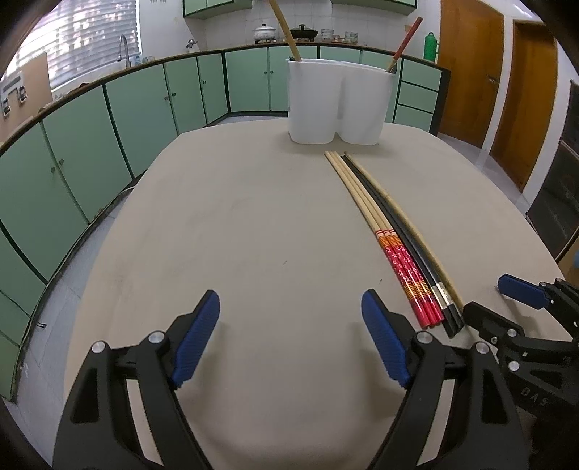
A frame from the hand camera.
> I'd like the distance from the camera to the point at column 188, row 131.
The camera is separated from the point at column 188, row 131 by 151.0 centimeters.
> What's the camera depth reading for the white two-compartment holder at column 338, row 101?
From the viewpoint of this photo, the white two-compartment holder at column 338, row 101 is 25.4 centimeters away.
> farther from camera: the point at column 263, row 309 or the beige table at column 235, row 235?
Between the point at column 263, row 309 and the beige table at column 235, row 235, the one lying at greater depth is the beige table at column 235, row 235.
